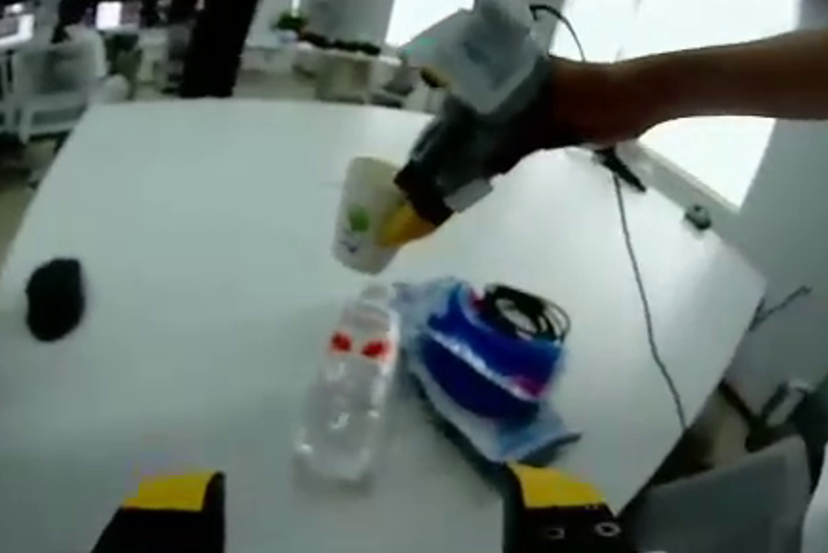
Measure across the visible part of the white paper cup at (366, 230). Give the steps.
True span ≈ 9.0 cm
Edges: (360, 270), (377, 159)
Span in pixels = √((377 − 360)² + (270 − 159)²) = 112 px
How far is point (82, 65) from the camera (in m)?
1.47
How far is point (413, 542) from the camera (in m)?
0.22
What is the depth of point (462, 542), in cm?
22.7
